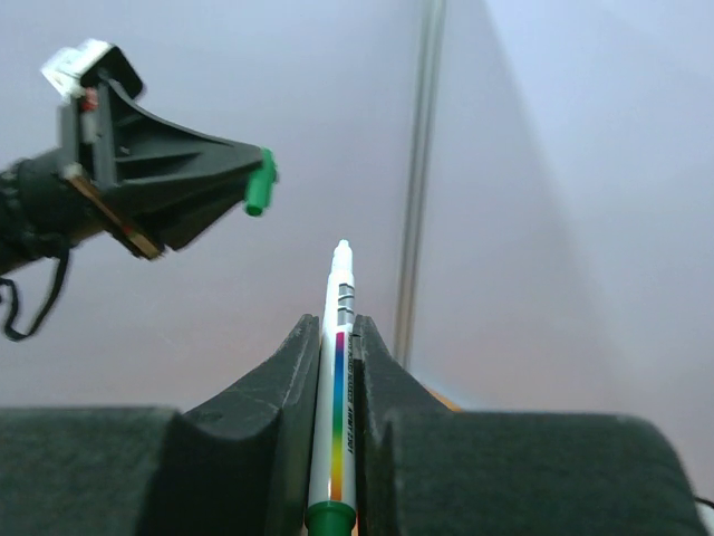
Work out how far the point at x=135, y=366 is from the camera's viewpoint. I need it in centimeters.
72.2 centimeters.
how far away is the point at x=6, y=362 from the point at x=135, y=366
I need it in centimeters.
16.2 centimeters.
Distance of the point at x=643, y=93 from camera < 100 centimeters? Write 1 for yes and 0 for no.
1
